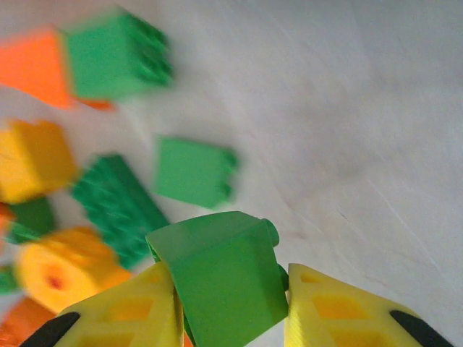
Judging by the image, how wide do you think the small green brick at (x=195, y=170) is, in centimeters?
3.8 cm
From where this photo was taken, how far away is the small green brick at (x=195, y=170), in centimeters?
14.2 cm
